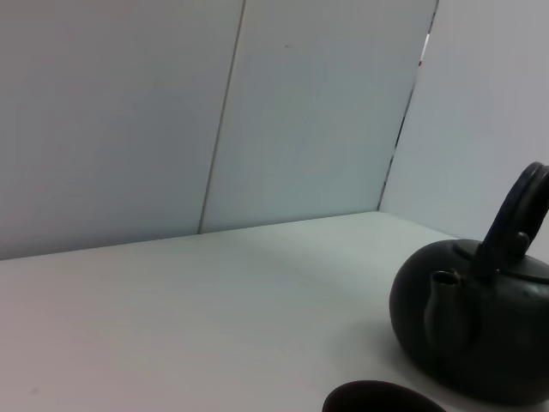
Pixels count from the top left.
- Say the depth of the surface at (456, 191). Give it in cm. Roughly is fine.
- approx. 78 cm
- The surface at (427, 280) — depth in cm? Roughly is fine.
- approx. 35 cm
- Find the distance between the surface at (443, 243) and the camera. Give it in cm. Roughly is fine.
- approx. 38 cm
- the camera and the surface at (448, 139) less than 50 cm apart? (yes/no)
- no
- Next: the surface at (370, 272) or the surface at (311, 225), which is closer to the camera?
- the surface at (370, 272)
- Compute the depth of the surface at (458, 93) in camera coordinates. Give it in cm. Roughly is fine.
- approx. 77 cm
